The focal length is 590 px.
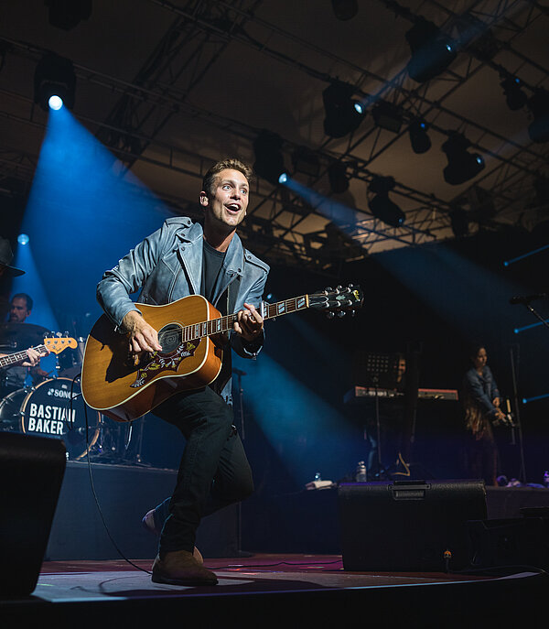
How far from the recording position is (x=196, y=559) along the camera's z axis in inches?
100

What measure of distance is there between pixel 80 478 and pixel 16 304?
3.40m

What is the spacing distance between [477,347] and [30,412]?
6716 millimetres

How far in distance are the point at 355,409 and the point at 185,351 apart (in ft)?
21.4

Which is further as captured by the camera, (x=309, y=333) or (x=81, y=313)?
(x=309, y=333)

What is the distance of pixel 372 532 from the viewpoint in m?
4.19

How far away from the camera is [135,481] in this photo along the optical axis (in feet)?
20.4

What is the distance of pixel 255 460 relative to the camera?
11969 millimetres

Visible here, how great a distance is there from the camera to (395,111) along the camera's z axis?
34.3 ft

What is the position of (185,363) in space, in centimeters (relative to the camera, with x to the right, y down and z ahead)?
(-42, 23, 277)

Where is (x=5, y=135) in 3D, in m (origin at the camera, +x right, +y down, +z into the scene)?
(-4.81, -3.21, 10.58)

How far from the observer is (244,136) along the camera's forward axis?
1070 cm

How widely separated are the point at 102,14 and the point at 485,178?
8588 mm

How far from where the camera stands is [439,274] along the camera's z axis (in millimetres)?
14586

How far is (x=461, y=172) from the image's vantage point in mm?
10922

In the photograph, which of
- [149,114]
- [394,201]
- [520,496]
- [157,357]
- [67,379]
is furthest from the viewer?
[394,201]

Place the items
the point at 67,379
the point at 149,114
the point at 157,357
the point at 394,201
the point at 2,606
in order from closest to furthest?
1. the point at 2,606
2. the point at 157,357
3. the point at 67,379
4. the point at 149,114
5. the point at 394,201

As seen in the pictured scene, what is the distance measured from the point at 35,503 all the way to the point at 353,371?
6715 mm

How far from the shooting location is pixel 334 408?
570 inches

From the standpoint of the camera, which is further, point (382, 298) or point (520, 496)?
point (382, 298)

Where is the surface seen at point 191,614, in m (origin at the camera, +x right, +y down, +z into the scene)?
(-0.23, 0.84, 1.64)

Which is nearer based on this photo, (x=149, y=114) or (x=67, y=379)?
(x=67, y=379)

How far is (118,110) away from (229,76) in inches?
78.2
